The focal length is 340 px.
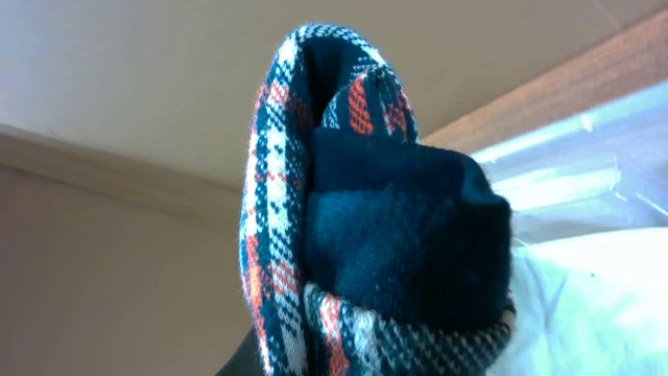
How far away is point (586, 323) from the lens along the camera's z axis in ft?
0.769

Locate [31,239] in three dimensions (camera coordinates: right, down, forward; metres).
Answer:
(-0.649, 0.115, 0.728)

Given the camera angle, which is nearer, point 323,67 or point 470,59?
point 323,67

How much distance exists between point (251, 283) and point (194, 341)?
0.875 meters

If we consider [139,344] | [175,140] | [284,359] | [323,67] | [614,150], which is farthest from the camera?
[139,344]

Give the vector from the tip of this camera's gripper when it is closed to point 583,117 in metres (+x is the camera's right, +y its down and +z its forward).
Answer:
(0.115, -0.066, 0.058)

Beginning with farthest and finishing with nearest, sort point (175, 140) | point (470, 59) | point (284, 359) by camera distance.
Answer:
point (175, 140) → point (470, 59) → point (284, 359)

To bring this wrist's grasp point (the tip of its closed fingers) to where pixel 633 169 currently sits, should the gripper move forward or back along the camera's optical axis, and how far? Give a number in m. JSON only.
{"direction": "forward", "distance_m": 0.068}

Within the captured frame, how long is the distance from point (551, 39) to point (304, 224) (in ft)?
1.120

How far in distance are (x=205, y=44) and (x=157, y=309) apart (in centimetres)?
66.1

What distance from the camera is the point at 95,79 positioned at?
490 mm

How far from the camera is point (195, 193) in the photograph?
87.5cm

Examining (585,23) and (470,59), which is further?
(470,59)

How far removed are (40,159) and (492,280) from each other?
3.174ft

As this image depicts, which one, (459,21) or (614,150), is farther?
(459,21)

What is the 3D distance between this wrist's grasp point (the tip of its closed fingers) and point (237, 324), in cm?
85.5

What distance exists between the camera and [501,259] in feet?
0.205

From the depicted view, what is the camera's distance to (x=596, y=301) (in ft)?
0.761

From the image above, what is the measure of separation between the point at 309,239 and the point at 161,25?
39.5 cm

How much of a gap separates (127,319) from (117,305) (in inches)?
1.52

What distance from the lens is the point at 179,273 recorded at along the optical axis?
2.708 feet

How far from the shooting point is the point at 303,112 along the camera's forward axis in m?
0.072

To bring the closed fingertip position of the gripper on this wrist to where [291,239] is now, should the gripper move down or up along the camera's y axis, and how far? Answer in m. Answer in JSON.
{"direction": "up", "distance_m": 0.025}

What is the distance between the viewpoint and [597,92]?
288 millimetres

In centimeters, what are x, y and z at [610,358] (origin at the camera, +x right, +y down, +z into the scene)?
(18.0, 11.1, 21.7)

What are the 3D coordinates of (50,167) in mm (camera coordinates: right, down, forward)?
(-631, -43, 754)

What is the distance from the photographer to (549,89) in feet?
1.086
